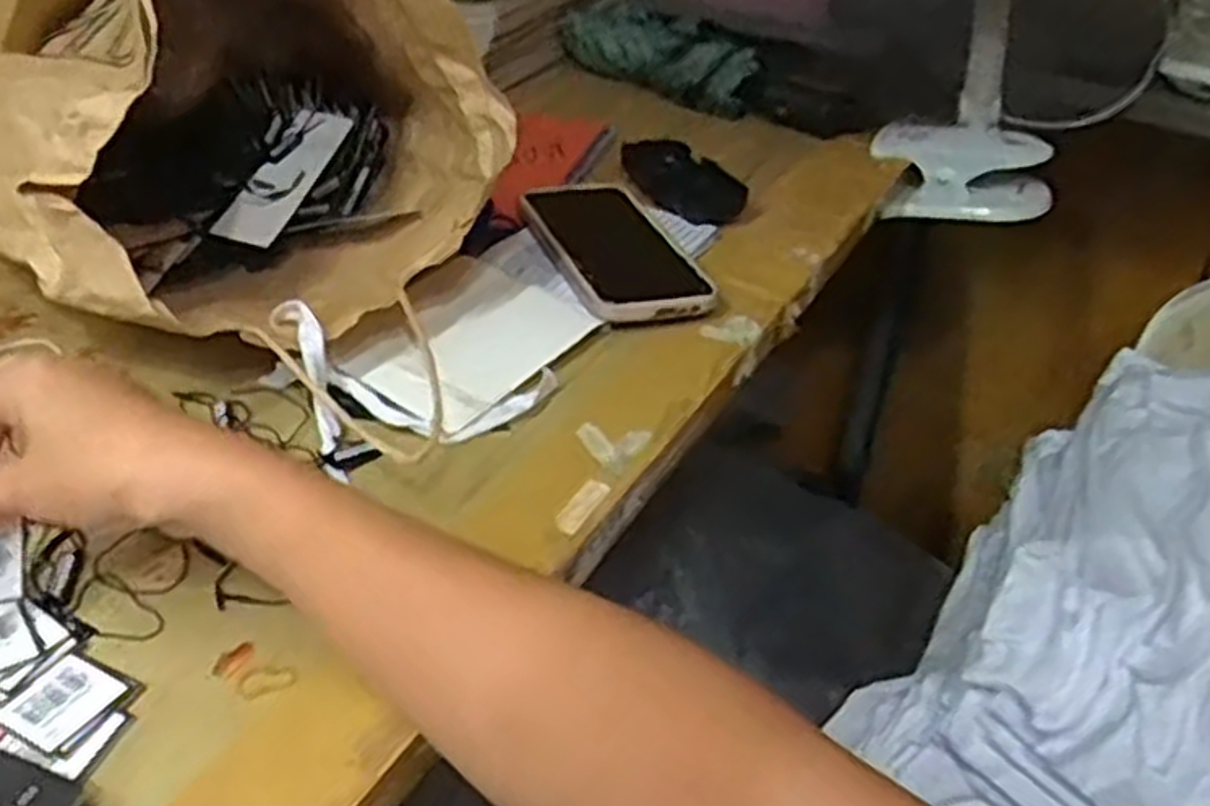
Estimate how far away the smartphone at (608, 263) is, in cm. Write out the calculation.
Edges: (521, 199), (717, 306)
True size across the view ≈ 13.9 cm
Size in the image = √((717 - 521)² + (306 - 199)²) = 223 px
Focal length ≈ 1060 px
Distance = focal length · true size / size in the image = 1060 · 13.9 / 223 = 66.1 cm
